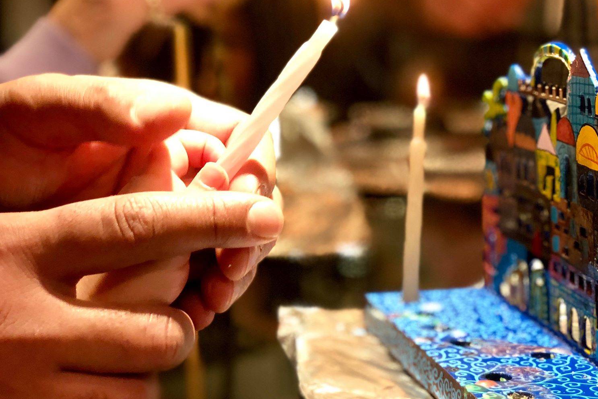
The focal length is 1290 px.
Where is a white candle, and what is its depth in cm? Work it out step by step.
Location: (415, 196)
Opposite edges: (409, 301), (421, 74)
Span in pixels = sqrt((421 - 409)^2 + (301 - 74)^2) = 227 px
True span: about 10.1 cm
Distance = focal length * true span / span in pixels = 1290 * 10.1 / 227 = 57.4 cm
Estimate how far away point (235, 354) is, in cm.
57.1
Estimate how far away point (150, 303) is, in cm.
39.9
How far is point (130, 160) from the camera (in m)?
0.446
